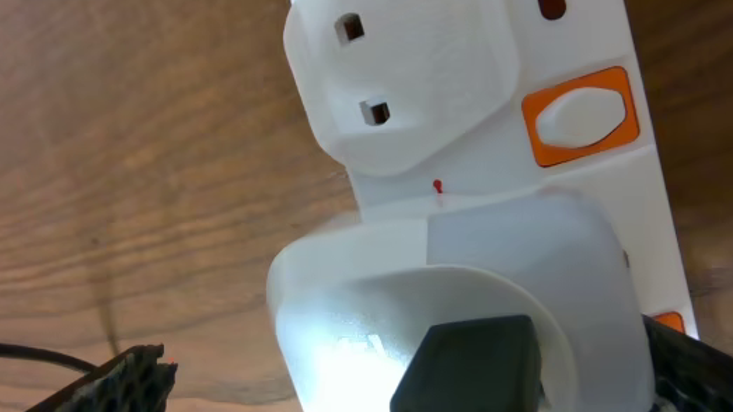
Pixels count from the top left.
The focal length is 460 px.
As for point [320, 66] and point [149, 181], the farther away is point [149, 181].
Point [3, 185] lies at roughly 19.8 cm from the camera.
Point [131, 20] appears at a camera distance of 15.1 cm.
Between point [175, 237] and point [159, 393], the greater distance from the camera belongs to point [175, 237].
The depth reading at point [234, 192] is 15.5 cm.
